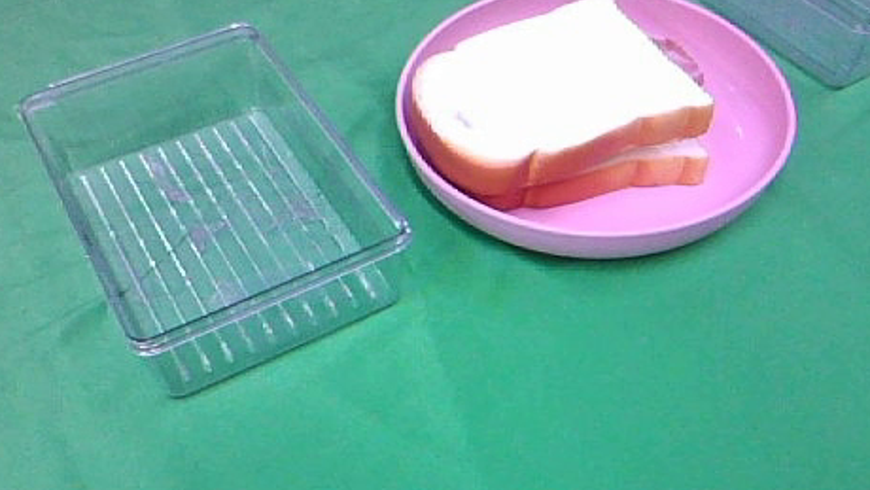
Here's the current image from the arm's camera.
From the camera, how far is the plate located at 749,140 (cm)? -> 50.7
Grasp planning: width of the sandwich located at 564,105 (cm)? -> 14.4
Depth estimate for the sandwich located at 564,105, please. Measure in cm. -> 46.3
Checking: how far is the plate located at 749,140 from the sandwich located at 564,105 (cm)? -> 11.5
